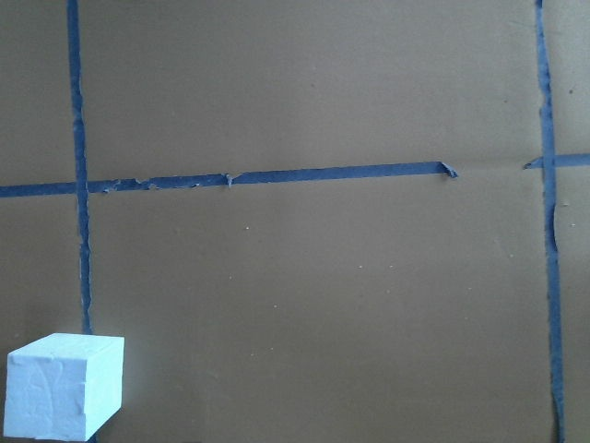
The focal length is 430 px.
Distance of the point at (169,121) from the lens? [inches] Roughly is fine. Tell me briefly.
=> 14 inches, roughly.
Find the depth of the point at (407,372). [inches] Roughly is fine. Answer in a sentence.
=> It's about 14 inches away.
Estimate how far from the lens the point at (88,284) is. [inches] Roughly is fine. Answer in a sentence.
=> It's about 14 inches away.
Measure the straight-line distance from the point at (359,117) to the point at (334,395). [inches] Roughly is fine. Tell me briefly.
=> Estimated: 9 inches.
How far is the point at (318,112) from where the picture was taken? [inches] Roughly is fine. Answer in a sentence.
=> It's 14 inches away.
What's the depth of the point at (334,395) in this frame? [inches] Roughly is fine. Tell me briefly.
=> 14 inches or so.
